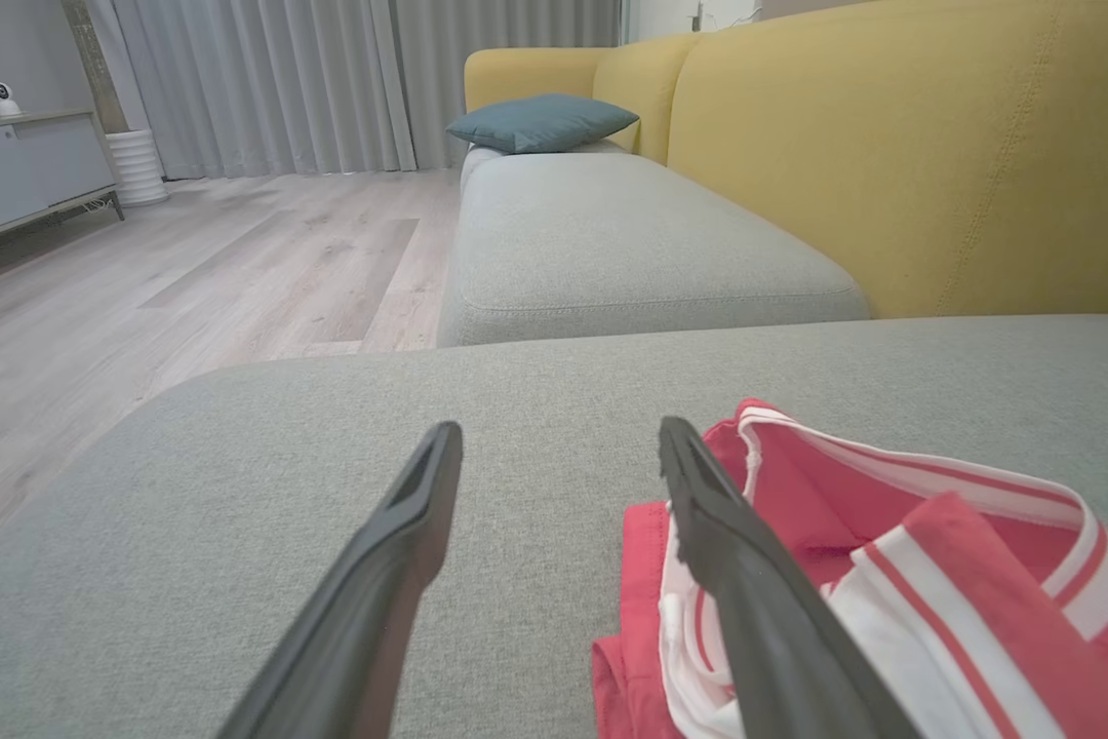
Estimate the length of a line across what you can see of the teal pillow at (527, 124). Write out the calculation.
Actual size ≈ 64.2 cm
Edges: (448, 127), (636, 120)
Size in the image = √((636 − 448)² + (127 − 120)²) = 188 px
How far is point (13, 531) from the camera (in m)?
0.268
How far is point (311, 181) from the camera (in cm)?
314.8
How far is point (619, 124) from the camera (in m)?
1.643
